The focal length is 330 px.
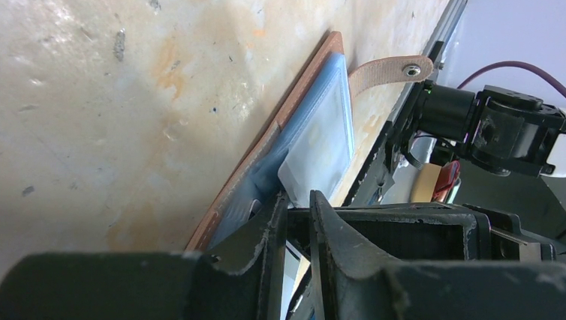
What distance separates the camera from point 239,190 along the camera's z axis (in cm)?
12.4

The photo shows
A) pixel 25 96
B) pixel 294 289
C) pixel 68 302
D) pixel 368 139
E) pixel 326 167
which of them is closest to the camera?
pixel 68 302

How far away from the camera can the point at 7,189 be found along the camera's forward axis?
6.3 centimetres

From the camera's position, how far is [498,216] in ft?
0.494

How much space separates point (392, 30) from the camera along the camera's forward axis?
0.242 metres

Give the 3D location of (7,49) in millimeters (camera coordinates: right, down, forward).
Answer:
(-46, -19, 56)

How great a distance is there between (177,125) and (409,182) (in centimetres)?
64.5

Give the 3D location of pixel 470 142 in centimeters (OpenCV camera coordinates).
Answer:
(21.9, -2.1, 36.8)

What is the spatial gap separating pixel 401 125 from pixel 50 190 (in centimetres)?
34.3

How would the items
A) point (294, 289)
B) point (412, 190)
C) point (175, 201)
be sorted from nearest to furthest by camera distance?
point (175, 201) → point (294, 289) → point (412, 190)

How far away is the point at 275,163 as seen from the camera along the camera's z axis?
0.435ft

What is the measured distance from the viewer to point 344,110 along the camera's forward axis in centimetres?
17.3

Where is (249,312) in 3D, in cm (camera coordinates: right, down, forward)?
(-0.6, 2.6, 5.5)

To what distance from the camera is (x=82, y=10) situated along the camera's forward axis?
6.3cm

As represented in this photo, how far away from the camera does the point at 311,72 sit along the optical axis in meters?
0.142

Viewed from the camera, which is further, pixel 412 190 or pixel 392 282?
pixel 412 190

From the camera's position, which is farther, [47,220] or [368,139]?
[368,139]

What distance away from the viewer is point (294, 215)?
15.2cm

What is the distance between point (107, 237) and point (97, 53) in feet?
0.152

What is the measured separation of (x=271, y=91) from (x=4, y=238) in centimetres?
9.1

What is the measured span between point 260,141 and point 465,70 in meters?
0.709

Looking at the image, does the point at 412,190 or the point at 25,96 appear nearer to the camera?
the point at 25,96

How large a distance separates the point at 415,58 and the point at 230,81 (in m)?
0.130
